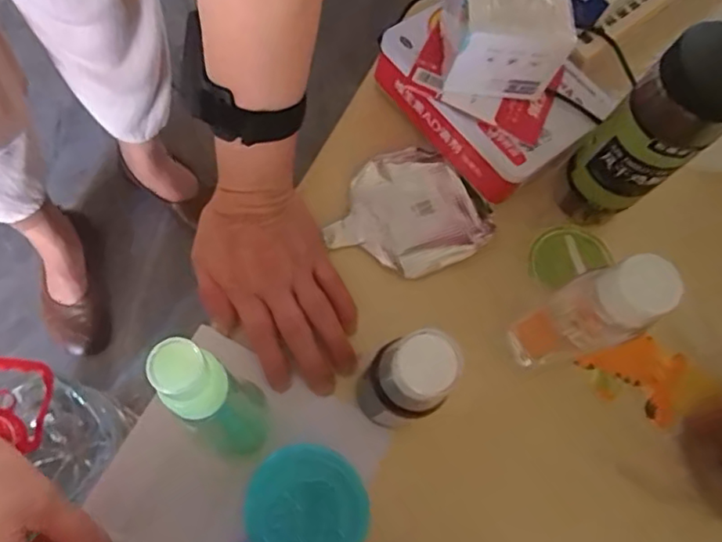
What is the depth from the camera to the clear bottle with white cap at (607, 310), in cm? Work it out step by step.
Opposite edges: (510, 342), (682, 279)
Physical span across the line of sight ~ 10.5 cm
Span in pixels = sqrt((682 - 510)**2 + (342 - 279)**2) = 183 px
Focal length ~ 600 px
Depth = focal length * physical span / span in pixels = 600 * 10.5 / 183 = 34.4 cm
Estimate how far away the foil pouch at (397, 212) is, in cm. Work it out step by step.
Opposite edges: (351, 179), (475, 252)
Physical span across the line of sight ~ 10.5 cm
Span in pixels = sqrt((475 - 351)**2 + (252 - 179)**2) = 144 px
Depth = focal length * physical span / span in pixels = 600 * 10.5 / 144 = 43.8 cm
